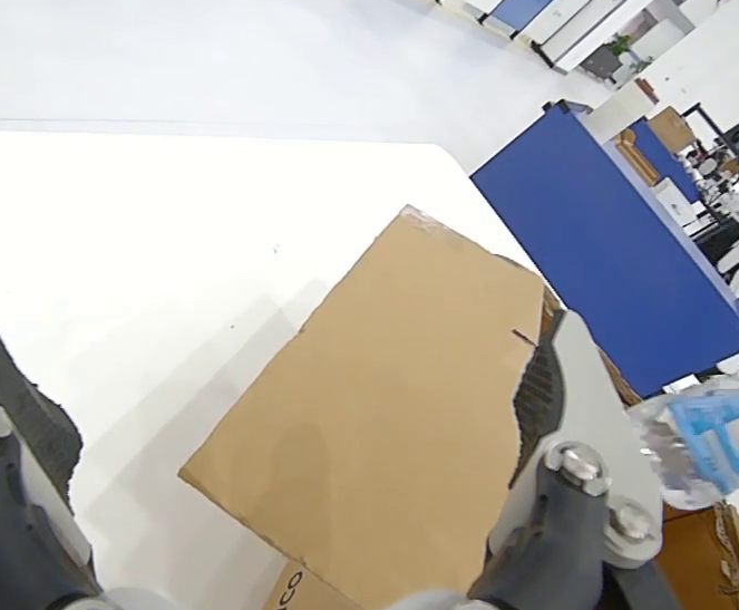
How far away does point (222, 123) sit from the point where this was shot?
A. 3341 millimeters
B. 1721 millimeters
B.

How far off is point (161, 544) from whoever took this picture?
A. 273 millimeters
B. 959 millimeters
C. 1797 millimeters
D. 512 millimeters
A.

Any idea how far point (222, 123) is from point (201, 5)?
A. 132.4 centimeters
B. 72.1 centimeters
B.

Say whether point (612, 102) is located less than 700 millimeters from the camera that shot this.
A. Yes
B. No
B.

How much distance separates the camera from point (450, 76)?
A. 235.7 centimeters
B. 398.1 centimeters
B.

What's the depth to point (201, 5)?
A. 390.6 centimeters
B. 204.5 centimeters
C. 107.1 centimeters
B.

